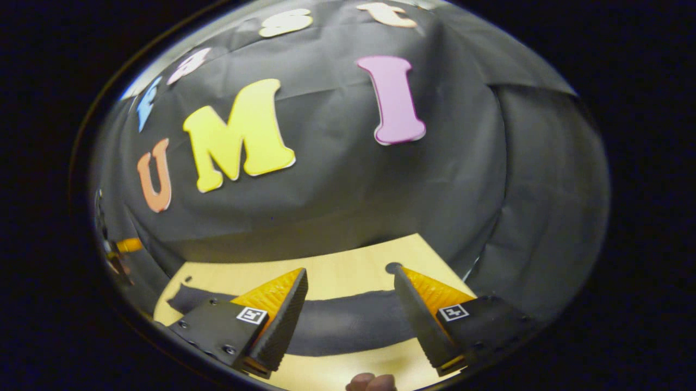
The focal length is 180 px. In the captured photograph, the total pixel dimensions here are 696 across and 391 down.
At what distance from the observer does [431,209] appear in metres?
0.560

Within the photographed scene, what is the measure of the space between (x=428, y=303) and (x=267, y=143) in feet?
1.726

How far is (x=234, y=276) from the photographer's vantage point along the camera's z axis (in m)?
0.473

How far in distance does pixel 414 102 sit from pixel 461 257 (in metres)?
0.716

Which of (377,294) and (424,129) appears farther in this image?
(424,129)

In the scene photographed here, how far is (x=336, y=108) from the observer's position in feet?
1.400

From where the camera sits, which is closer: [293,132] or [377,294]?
[377,294]

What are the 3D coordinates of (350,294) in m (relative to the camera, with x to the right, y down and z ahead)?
(0.004, 0.260, 0.368)

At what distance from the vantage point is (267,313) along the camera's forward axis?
66 millimetres

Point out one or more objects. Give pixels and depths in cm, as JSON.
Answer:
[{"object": "jeans", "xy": [348, 323], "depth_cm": 27.7}]

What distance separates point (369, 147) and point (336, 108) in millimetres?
160

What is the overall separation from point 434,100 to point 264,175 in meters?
0.597

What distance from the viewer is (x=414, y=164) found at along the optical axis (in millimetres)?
498

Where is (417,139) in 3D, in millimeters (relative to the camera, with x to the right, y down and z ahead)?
(204, -206, 469)

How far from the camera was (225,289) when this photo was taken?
397 mm

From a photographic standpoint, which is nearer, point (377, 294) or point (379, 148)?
point (377, 294)

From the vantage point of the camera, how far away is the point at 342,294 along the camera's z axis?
37.3 centimetres

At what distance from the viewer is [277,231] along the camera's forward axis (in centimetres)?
53.6
